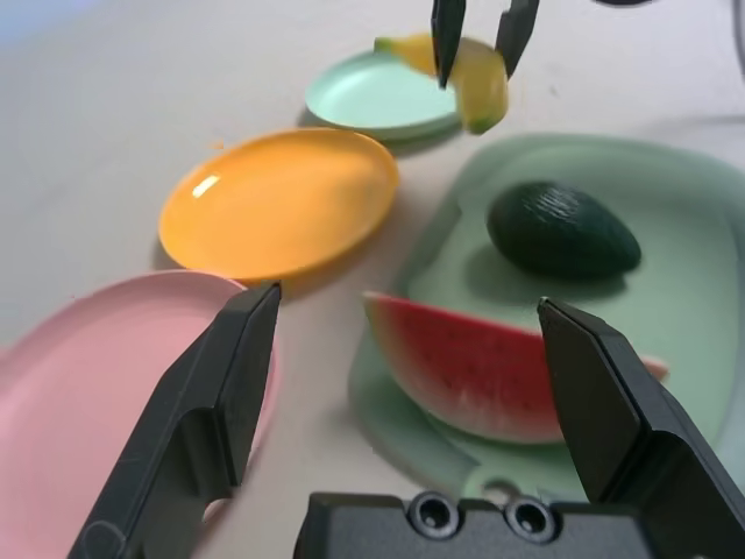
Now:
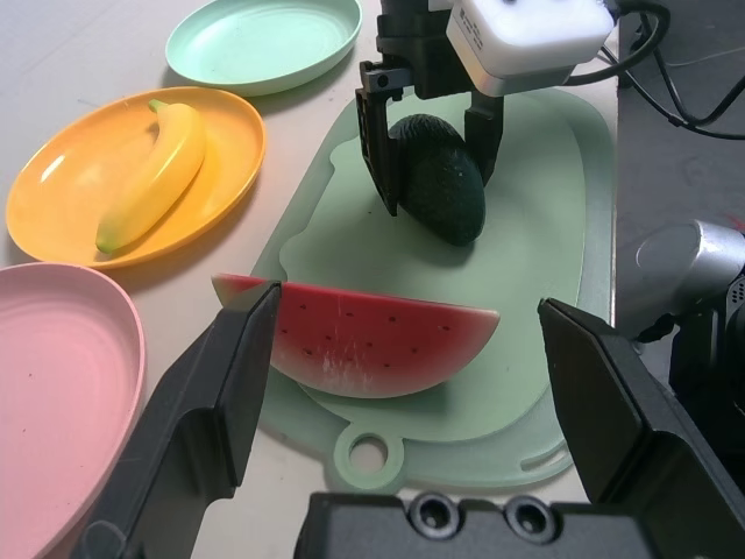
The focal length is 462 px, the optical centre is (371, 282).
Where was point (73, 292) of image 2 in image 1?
[213, 299]
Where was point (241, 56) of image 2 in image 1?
[375, 104]
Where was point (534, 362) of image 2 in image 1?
hidden
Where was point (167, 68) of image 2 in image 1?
[303, 111]
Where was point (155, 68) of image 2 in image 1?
[291, 111]
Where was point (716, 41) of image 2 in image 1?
out of view
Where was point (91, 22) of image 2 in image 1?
[243, 70]
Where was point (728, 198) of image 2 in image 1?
out of view
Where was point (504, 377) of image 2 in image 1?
hidden
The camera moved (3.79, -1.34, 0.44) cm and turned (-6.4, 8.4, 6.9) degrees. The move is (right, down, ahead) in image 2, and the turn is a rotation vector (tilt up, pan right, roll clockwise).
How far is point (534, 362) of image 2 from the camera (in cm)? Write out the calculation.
Same point in image 1: hidden, so can't triangulate
Estimated depth ≈ 23.6 cm
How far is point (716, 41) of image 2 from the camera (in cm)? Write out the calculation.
Same point in image 1: out of view, so can't triangulate
Estimated depth ≈ 147.4 cm
